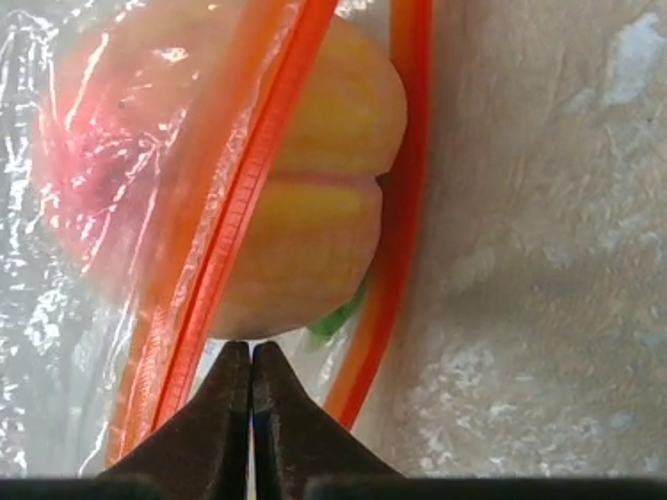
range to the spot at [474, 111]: 152 mm.
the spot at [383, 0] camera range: 159 mm.
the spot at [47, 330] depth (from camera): 241 mm.
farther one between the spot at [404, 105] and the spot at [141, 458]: The spot at [404, 105].
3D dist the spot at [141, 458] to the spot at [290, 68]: 71 mm.
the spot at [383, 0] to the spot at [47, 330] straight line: 163 mm.
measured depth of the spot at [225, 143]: 124 mm.
